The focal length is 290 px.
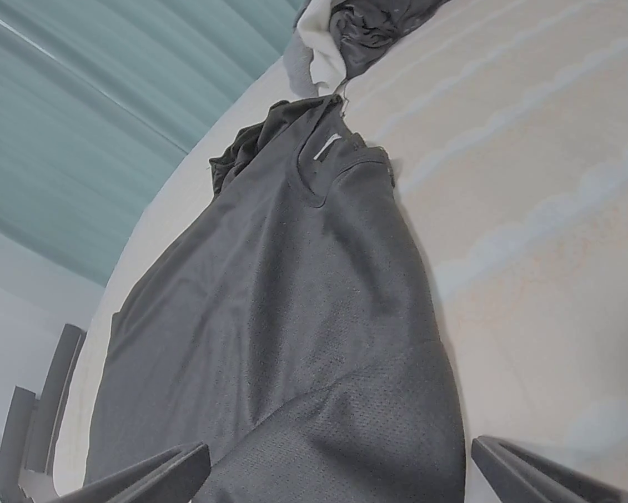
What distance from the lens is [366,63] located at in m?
0.331

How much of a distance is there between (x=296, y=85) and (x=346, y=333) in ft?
1.235

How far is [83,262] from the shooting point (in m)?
2.170

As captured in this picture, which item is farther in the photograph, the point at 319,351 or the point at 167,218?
the point at 167,218

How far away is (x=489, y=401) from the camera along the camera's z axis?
7.9 centimetres

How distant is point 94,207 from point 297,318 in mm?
2367

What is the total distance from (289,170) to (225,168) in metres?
0.139

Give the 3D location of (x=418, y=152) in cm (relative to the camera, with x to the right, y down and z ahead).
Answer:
(6.6, -6.6, 17.9)

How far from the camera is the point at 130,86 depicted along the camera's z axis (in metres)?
1.389

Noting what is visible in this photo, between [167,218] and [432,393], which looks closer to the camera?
[432,393]

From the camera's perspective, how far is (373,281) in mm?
135

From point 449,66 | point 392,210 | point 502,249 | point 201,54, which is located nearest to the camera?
point 502,249

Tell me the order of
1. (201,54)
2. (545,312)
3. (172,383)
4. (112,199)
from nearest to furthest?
(545,312)
(172,383)
(201,54)
(112,199)

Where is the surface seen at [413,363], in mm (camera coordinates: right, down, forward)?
(38, 42, 100)

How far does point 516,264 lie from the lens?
0.099m

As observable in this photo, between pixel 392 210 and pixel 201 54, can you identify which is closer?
pixel 392 210

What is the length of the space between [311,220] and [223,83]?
1.637 meters

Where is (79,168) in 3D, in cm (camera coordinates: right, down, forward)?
(-156.5, -61.4, 163.7)

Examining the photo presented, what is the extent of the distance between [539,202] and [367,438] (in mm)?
121

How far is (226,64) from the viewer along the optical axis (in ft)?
4.631

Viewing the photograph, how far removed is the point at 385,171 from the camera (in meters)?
0.180

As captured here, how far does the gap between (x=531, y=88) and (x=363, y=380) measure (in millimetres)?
197

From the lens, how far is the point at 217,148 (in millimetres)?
732
